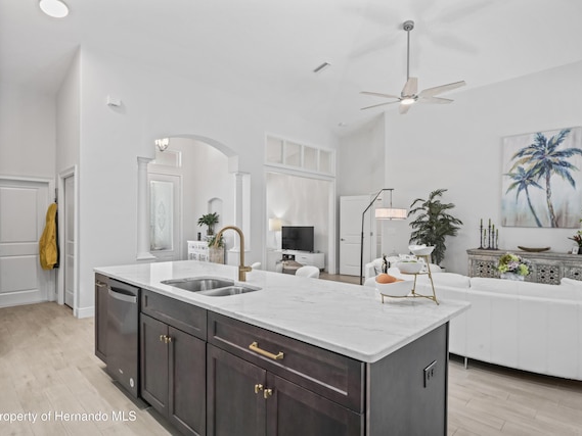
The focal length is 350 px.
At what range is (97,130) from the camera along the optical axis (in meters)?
4.71

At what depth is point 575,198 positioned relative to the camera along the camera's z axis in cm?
552

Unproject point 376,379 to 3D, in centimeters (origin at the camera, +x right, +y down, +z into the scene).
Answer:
(29, 55, 119)

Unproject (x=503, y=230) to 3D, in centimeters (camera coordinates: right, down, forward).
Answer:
(365, 21, 612)

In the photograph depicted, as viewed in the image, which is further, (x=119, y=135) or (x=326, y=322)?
(x=119, y=135)

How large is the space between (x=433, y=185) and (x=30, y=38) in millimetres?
6893

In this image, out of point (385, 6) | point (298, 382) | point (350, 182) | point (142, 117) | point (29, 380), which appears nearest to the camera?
point (298, 382)

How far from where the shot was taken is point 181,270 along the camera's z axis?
297 cm

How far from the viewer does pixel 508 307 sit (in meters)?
2.96

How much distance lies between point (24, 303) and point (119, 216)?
2.35 metres

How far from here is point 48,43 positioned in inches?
179

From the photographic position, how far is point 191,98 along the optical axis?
5753 mm

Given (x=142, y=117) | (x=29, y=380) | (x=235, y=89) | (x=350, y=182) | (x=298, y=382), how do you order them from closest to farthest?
(x=298, y=382)
(x=29, y=380)
(x=142, y=117)
(x=235, y=89)
(x=350, y=182)

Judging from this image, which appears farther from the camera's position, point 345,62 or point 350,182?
point 350,182

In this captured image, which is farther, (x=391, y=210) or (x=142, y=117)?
(x=391, y=210)

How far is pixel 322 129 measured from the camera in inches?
323

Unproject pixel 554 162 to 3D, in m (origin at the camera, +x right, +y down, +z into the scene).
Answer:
(4.20, -0.88, 5.72)

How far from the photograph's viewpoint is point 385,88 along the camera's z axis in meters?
6.28

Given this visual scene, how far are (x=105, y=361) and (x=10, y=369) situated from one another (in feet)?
3.49

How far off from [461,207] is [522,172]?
3.57ft

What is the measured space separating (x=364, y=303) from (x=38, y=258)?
593 cm

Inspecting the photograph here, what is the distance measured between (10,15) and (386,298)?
5.30 meters

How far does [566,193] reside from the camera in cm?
559
